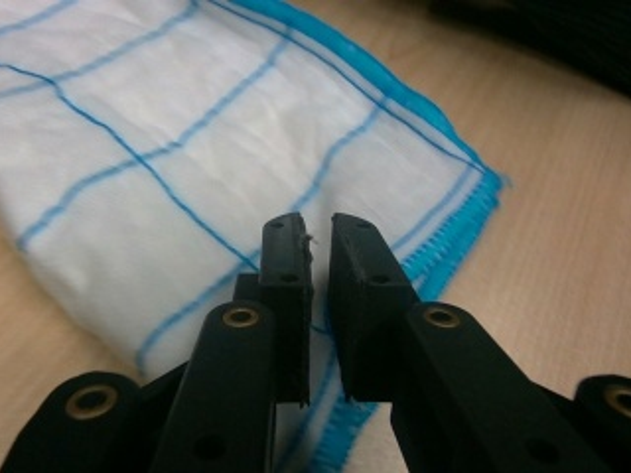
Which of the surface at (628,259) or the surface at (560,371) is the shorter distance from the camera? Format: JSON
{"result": "surface at (560,371)"}
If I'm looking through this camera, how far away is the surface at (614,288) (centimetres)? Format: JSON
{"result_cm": 14.6}
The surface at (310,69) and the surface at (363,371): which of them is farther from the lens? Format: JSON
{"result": "surface at (310,69)"}
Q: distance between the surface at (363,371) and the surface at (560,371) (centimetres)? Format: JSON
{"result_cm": 8.0}
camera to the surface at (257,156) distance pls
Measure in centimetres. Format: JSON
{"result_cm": 15.1}
